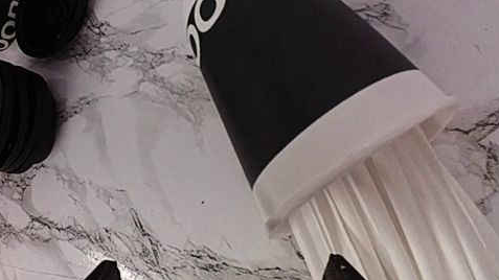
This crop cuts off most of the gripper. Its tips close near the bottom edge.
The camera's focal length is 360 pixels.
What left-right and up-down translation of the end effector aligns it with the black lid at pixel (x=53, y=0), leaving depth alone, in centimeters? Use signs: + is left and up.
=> (+15.1, +3.6)
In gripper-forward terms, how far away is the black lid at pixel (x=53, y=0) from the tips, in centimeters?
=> 24.8
